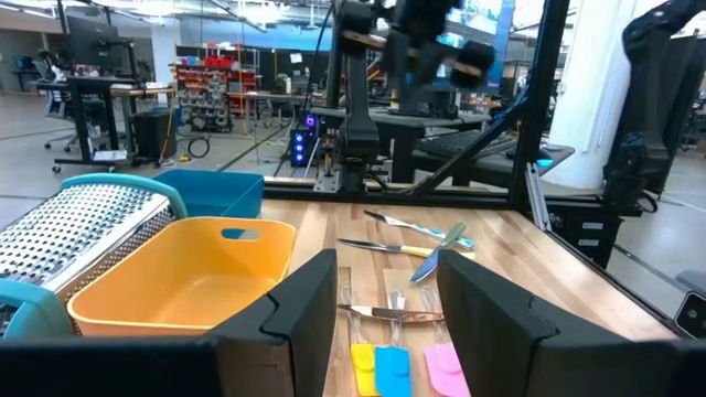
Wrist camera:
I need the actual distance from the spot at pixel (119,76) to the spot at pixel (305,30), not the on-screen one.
Roughly 1.83 m.
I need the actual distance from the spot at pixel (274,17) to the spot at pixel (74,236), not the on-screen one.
Roughly 3.99 m.
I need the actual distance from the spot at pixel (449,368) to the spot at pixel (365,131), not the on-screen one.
Roughly 0.46 m.
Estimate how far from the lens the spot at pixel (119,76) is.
Roughly 3.20 m.
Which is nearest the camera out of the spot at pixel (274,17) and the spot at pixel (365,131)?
The spot at pixel (365,131).
